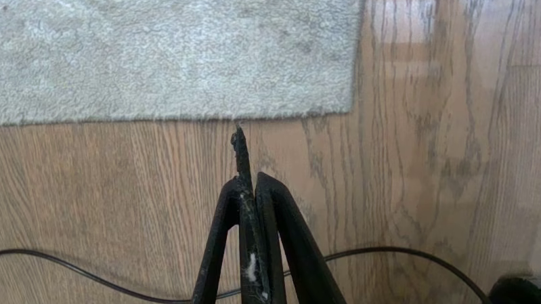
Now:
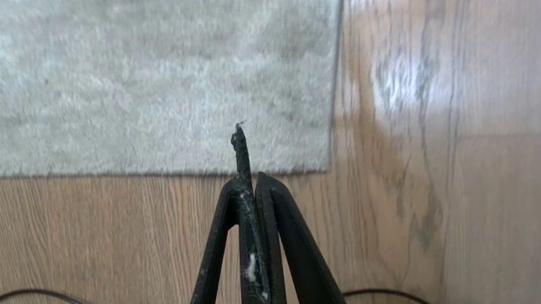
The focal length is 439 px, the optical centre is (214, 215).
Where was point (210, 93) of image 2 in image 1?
[207, 19]
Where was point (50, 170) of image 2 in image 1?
[23, 117]
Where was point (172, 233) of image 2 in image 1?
[169, 186]
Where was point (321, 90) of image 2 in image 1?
[346, 12]
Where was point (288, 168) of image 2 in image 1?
[303, 112]
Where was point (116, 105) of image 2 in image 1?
[93, 37]
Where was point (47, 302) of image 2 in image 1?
[36, 261]
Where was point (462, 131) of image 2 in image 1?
[517, 59]
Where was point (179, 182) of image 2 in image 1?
[174, 128]
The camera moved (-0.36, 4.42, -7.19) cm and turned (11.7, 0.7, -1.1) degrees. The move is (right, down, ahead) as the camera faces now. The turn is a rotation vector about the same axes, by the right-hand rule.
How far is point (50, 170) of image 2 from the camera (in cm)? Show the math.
Same point in image 1: (23, 117)
Lens distortion: small
Without the rotation = (23, 117) rotated by (-11.7, -0.7, 1.1) degrees = (22, 204)
Parallax in y = 204 - 170 = 34 px
Pixels from centre = 204 - 215 = -11 px
Depth = (focal length · move down - pixels from centre · move ahead) / parallax = (439 · 4.42 - (-11) · (-7.19)) / 34 = (1940.38 - 79.09) / 34 = 1861.29 / 34 = 54.7 cm
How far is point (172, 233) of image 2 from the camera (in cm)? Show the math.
Same point in image 1: (169, 186)
Lens distortion: small
Without the rotation = (169, 186) rotated by (-11.7, -0.7, 1.1) degrees = (163, 275)
Parallax in y = 275 - 233 = 42 px
Pixels from centre = 275 - 215 = 60 px
Depth = (focal length · move down - pixels from centre · move ahead) / parallax = (439 · 4.42 - 60 · (-7.19)) / 42 = (1940.38 - (-431.4)) / 42 = 2371.78 / 42 = 56.5 cm
